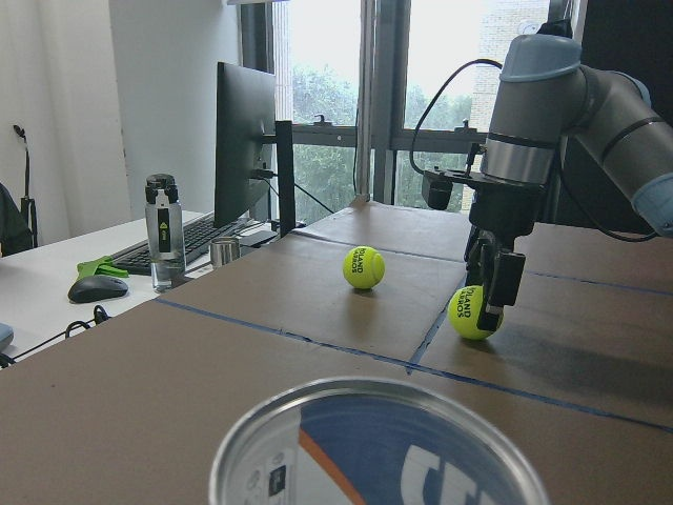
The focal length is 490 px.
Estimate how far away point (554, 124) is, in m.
0.52
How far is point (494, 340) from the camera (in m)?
0.63
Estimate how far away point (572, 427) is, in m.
0.46
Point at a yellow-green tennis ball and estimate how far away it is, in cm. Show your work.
Pixel: (363, 262)
Edges: (363, 246), (363, 288)
Apparent size = 288 - 246 = 42 px
Physical size ≈ 6.8 cm
Distance = focal length · physical size / apparent size = 490 · 6.8 / 42 = 79.3 cm
